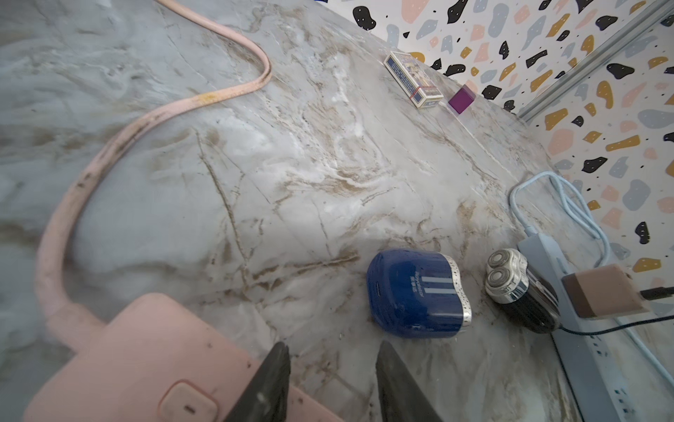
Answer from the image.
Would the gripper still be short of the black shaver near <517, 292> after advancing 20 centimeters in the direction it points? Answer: No
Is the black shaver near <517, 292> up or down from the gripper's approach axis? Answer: down
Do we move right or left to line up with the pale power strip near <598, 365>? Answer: right
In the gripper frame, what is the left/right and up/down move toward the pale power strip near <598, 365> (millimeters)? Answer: right by 243, down by 120
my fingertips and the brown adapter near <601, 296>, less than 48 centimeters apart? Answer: Yes
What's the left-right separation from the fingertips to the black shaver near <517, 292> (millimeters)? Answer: right by 162
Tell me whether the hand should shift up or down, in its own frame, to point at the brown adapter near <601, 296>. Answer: down
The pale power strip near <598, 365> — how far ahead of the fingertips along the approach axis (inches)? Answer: 2.9
